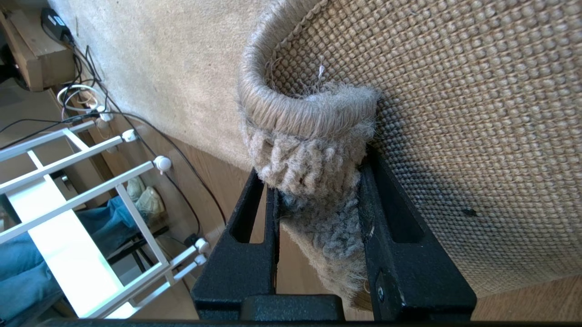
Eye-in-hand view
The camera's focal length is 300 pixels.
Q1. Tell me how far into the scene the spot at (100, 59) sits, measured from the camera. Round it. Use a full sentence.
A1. Along the camera's viewing axis, the spot at (100, 59) is 91 centimetres out.

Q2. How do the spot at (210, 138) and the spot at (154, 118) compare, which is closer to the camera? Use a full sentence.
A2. Between the spot at (210, 138) and the spot at (154, 118), the lens is nearest to the spot at (210, 138).

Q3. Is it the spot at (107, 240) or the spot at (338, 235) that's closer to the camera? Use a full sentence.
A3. Weighing the spot at (107, 240) against the spot at (338, 235) for camera distance, the nearer is the spot at (338, 235).

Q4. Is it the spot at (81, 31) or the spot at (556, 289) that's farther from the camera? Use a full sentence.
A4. Out of the spot at (81, 31) and the spot at (556, 289), the one further from the camera is the spot at (81, 31).

